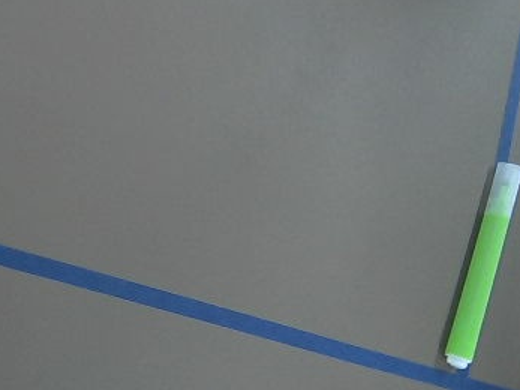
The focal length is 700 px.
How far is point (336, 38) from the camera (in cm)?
42.6
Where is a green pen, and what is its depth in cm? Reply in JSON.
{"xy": [477, 290], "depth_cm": 43.2}
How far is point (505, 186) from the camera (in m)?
0.45
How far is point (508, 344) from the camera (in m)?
0.45
